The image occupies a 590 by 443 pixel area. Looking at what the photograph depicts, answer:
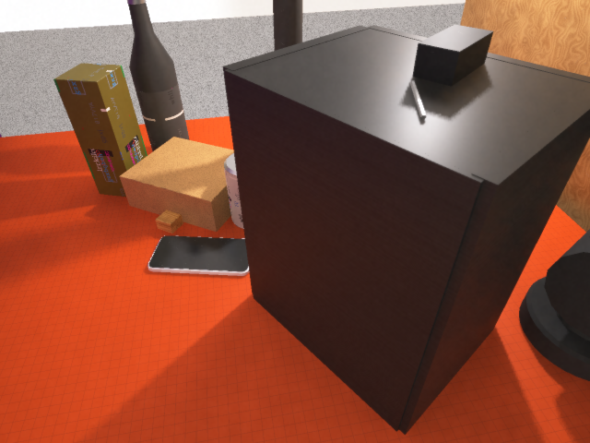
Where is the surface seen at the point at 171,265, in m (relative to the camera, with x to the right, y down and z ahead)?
(-0.177, 0.063, 0.583)

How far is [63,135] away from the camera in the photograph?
2.988ft

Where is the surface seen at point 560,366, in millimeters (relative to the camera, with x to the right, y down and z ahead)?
(298, 163, 456)

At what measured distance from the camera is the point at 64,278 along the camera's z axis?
579mm

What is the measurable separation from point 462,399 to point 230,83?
1.309 feet

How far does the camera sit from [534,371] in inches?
18.04

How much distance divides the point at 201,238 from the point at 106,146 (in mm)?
223

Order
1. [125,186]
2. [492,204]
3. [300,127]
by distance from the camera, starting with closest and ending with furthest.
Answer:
[492,204]
[300,127]
[125,186]

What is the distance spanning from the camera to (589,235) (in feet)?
1.40

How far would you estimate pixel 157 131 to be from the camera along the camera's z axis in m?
0.76

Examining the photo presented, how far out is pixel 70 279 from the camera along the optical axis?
0.58 meters

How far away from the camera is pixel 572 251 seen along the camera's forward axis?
41.2 cm

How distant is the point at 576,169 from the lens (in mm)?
671

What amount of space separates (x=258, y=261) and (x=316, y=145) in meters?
0.21

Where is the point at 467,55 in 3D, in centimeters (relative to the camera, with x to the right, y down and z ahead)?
(13.4, -12.8, 31.3)

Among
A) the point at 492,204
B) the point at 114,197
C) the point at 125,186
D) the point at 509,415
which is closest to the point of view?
the point at 492,204

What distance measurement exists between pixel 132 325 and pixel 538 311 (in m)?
0.50

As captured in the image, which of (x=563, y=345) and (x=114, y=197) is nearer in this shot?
(x=563, y=345)

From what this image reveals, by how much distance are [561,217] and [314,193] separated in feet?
1.76

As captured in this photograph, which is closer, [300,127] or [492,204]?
[492,204]

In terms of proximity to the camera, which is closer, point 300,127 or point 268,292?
point 300,127

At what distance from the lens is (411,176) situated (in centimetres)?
24.8

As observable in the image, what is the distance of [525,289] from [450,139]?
39.6 cm
